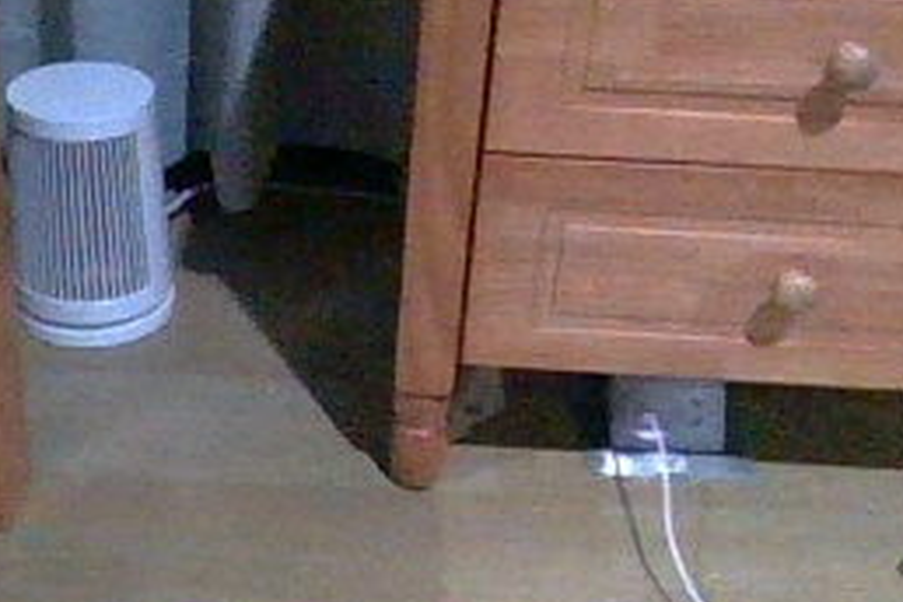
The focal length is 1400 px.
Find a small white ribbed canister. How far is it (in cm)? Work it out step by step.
Position in the image: (92, 274)
Opposite edges: (79, 63), (98, 345)
Size in the image = sqrt((98 - 79)^2 + (345 - 63)^2) = 283 px
Real size ≈ 22.1 cm
Distance from the camera = focal length * real size / size in the image = 1400 * 22.1 / 283 = 109.3 cm
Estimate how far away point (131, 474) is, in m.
0.978
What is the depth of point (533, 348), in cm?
89.4
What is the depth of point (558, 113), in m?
0.800
